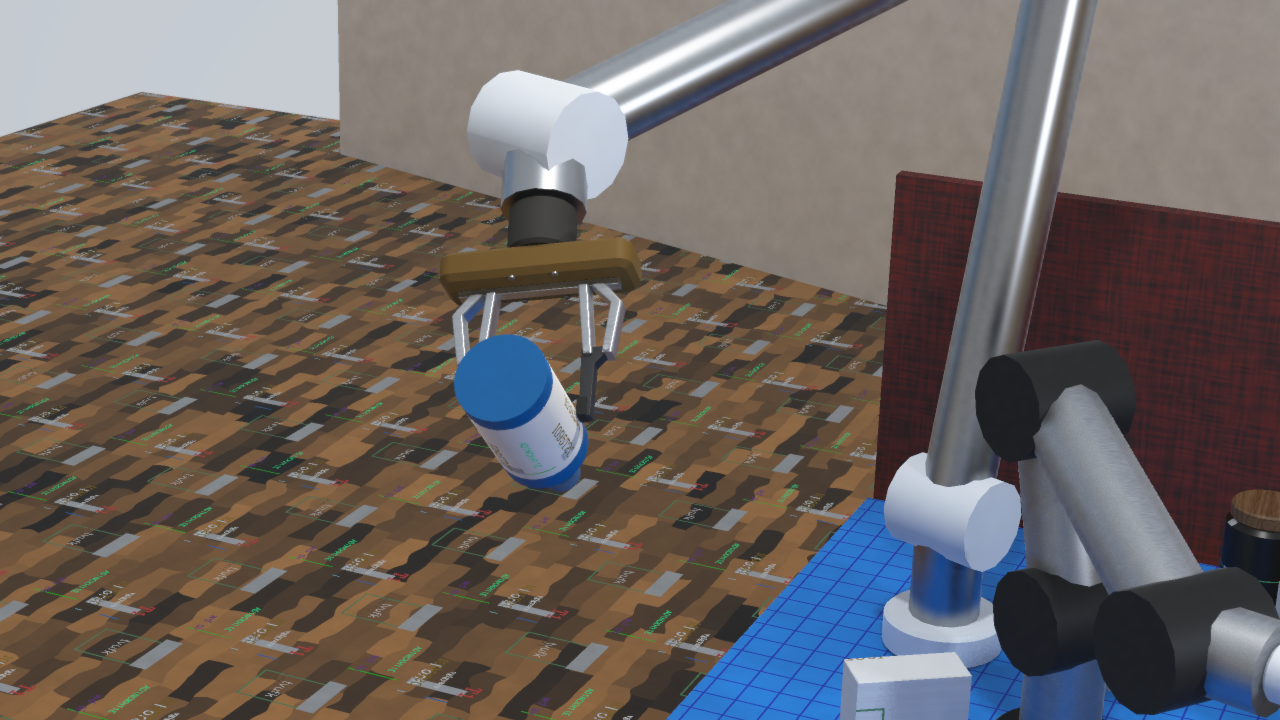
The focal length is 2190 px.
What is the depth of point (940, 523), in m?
2.023
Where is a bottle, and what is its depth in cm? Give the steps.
Position in the image: (522, 412)
Opposite edges: (486, 441), (563, 389)
Span in pixels = √((563 - 486)² + (441 - 389)²) = 93 px
Real span ≈ 6.6 cm
Depth = focal length · real span / span in pixels = 2190 · 6.6 / 93 = 155.4 cm
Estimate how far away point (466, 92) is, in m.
6.537
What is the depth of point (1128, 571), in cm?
159.9
